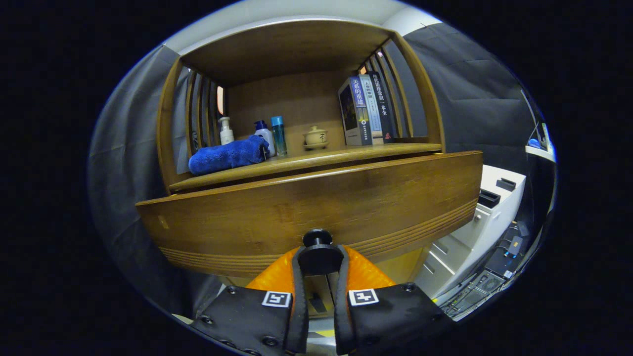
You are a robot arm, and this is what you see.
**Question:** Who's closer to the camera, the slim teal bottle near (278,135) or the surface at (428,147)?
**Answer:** the surface at (428,147)

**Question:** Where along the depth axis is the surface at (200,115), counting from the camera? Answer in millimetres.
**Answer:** 310 mm

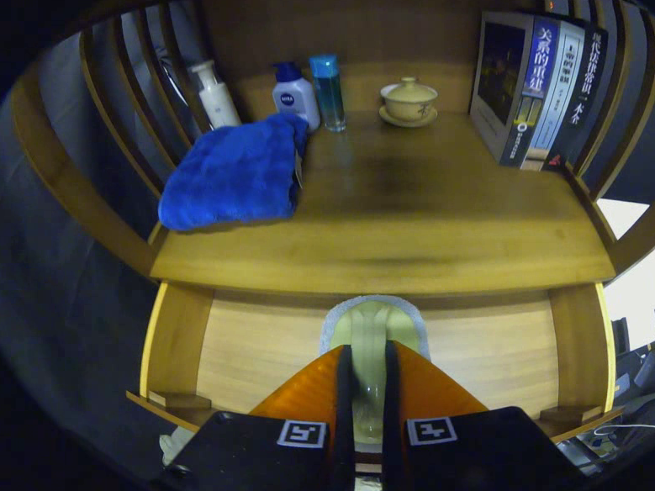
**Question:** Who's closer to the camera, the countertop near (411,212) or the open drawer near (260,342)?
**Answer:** the countertop

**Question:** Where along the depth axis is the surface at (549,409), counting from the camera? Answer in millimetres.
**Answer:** 201 mm

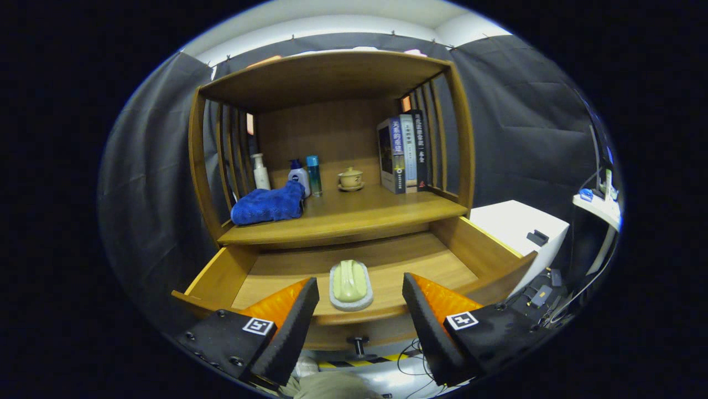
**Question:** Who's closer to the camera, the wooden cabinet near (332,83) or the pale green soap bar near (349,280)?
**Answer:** the pale green soap bar

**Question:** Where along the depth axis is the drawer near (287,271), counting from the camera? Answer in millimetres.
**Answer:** 370 mm

